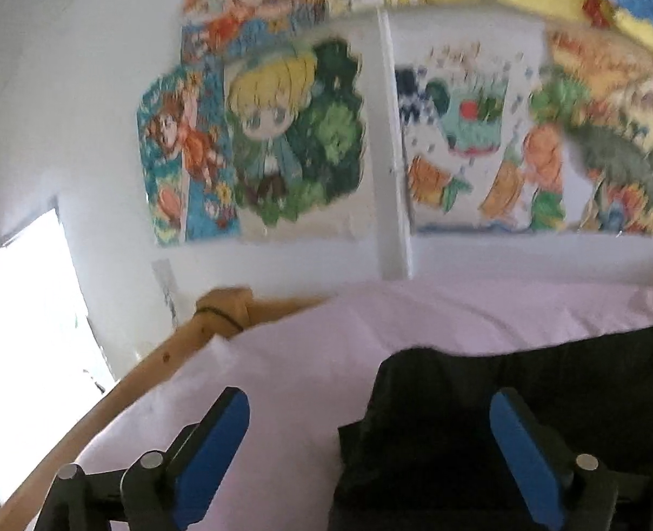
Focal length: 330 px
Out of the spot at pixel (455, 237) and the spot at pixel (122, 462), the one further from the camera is the spot at pixel (455, 237).
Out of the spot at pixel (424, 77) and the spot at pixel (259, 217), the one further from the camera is the spot at pixel (259, 217).
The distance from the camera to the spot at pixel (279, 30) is 18 inches.
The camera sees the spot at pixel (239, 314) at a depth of 22 inches.
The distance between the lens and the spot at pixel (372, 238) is 21 inches.
